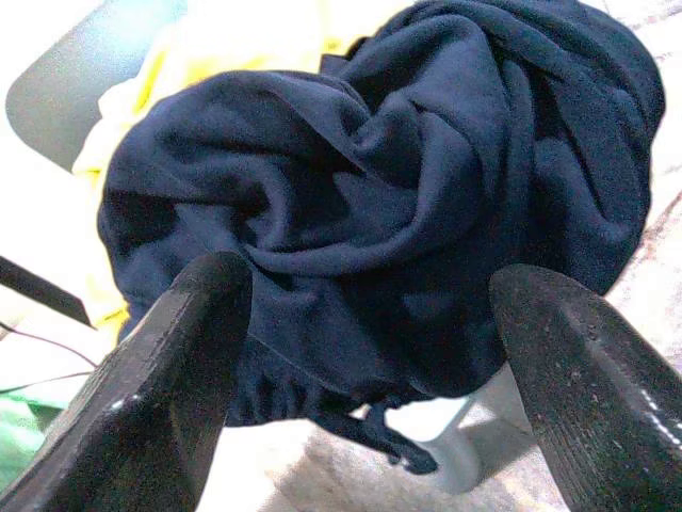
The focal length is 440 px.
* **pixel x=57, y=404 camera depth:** 898 millimeters
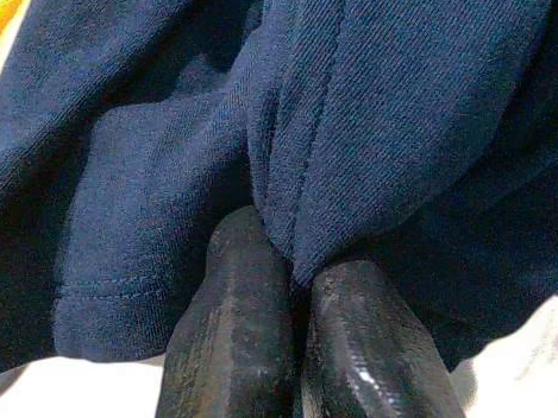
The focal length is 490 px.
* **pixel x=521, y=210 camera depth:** 105 millimeters
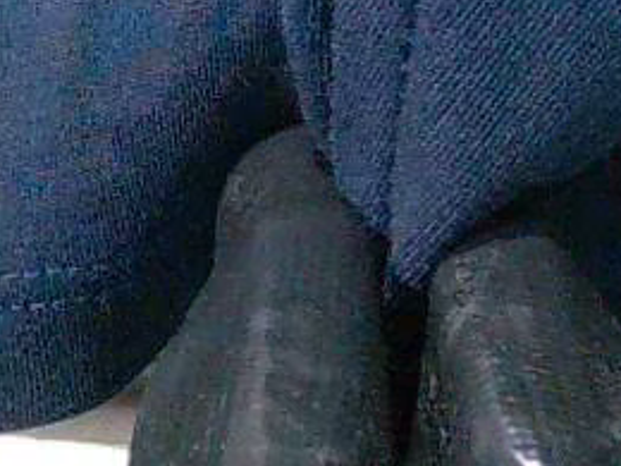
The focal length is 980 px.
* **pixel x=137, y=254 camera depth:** 93 millimeters
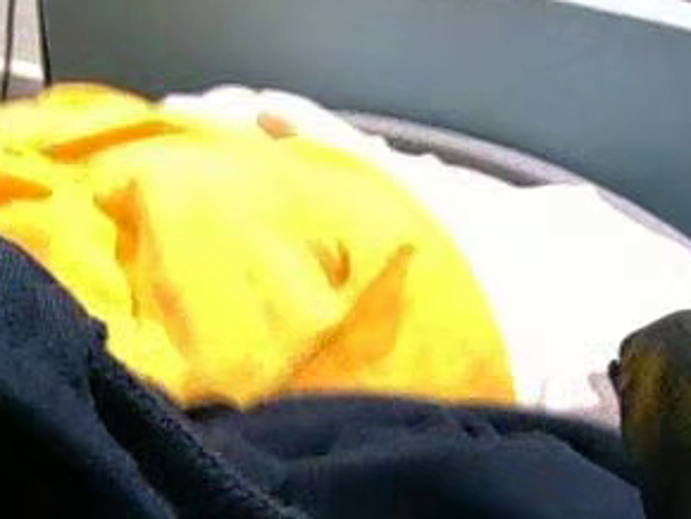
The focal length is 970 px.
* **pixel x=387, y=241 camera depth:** 257 millimeters
